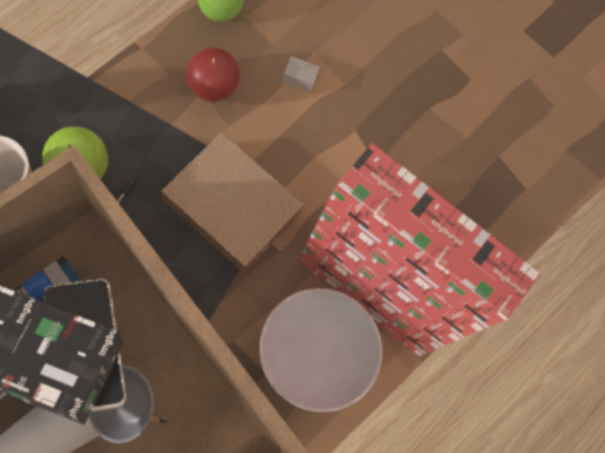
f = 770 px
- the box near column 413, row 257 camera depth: 0.703 m
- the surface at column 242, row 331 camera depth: 0.927 m
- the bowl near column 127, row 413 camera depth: 0.799 m
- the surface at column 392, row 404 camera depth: 1.812 m
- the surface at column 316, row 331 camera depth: 0.934 m
